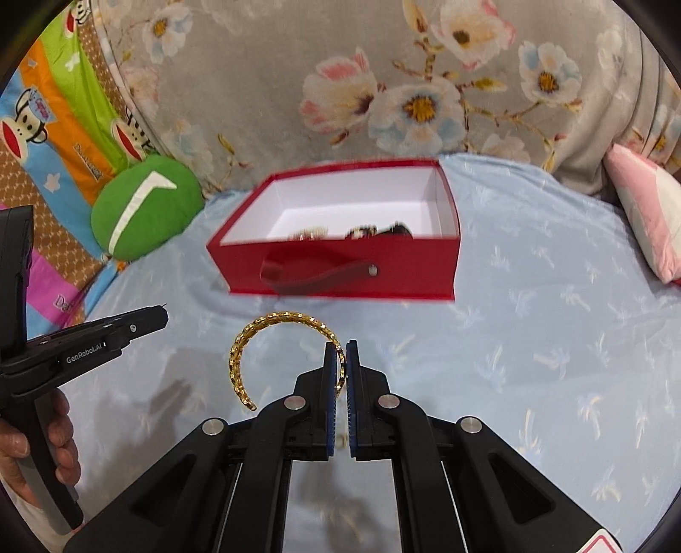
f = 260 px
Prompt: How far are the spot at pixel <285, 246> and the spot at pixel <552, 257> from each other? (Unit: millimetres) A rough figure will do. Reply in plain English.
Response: About 401 millimetres, straight-line.

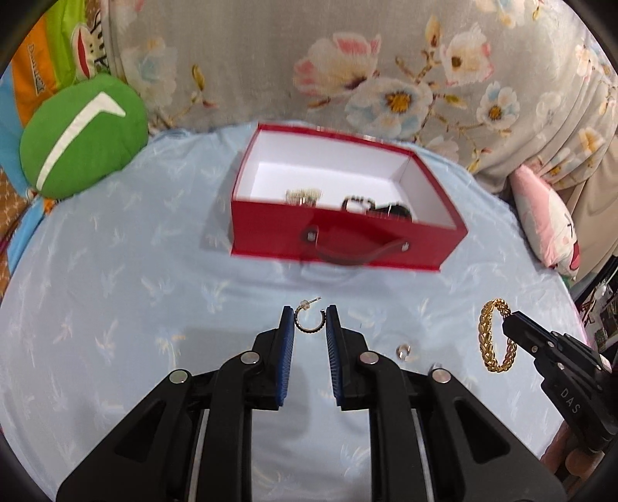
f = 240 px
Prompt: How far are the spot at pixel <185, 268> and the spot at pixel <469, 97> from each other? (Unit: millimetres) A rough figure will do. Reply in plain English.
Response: About 731 millimetres, straight-line.

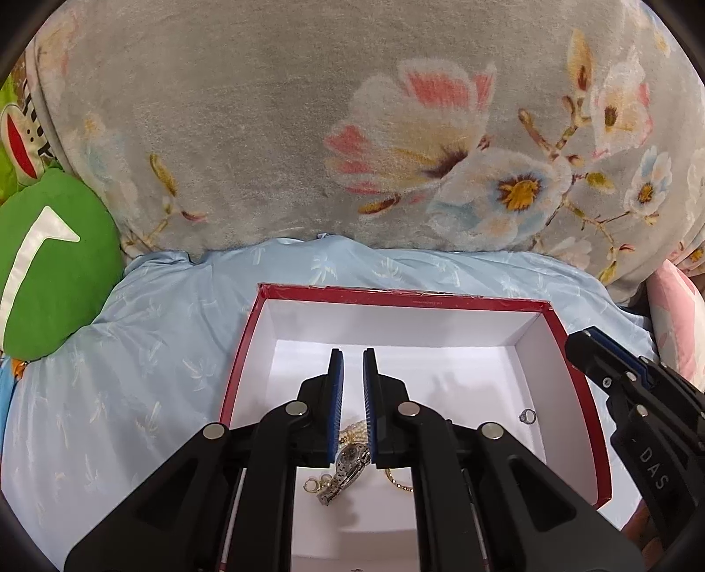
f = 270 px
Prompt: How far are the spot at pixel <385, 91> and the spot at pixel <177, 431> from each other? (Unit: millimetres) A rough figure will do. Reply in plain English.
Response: About 404 millimetres, straight-line.

